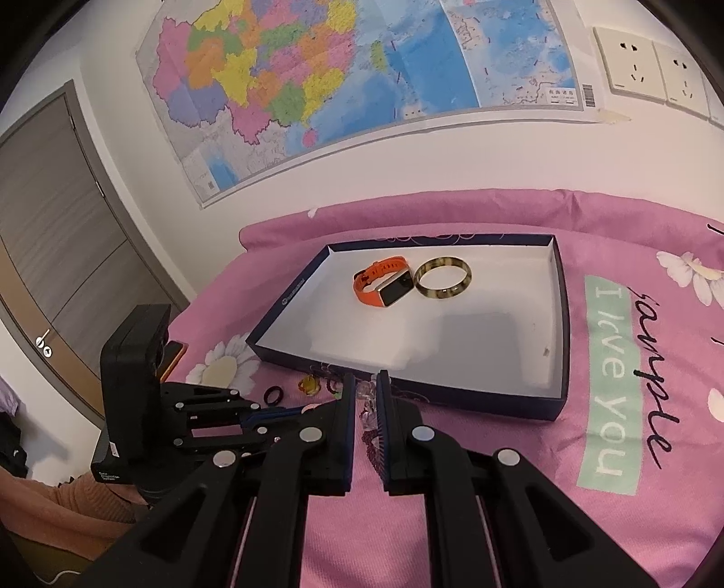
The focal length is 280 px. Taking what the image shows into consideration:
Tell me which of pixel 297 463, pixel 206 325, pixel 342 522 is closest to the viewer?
pixel 297 463

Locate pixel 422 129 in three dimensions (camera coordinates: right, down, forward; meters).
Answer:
(0.079, -0.245, 0.305)

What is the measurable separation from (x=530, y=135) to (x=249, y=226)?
0.61 metres

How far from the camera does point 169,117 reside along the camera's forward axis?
465 millimetres

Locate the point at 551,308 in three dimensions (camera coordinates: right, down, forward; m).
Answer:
(0.165, -0.004, 0.204)

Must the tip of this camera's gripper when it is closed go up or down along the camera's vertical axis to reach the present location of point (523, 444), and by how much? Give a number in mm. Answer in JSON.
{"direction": "down", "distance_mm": 47}

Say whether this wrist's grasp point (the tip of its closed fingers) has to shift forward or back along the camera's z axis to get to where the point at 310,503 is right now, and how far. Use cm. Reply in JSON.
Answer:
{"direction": "forward", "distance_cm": 3.4}

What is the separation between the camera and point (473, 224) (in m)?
0.30

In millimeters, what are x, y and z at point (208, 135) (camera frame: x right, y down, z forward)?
(-358, -412, 468)

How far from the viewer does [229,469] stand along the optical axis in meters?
0.06

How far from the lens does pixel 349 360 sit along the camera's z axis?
0.25 m

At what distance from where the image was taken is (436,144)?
31.3 centimetres

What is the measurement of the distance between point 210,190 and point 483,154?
66.8cm

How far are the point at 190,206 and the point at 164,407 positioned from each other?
813 millimetres

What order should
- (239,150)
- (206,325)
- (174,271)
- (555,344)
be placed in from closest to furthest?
(555,344)
(206,325)
(239,150)
(174,271)

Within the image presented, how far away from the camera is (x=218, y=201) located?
63.5 cm

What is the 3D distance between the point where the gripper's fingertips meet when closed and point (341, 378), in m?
0.10

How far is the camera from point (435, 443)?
0.07m

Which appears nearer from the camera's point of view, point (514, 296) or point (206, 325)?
point (514, 296)

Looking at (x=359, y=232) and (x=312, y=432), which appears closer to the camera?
(x=312, y=432)

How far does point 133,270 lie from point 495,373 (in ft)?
5.07

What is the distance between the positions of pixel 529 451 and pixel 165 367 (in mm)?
478

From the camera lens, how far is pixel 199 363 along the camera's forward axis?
1.114ft

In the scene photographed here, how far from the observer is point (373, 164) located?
0.38 metres

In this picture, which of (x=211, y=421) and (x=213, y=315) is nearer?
(x=211, y=421)

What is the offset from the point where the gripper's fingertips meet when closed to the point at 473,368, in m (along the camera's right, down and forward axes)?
(0.083, 0.006, 0.069)
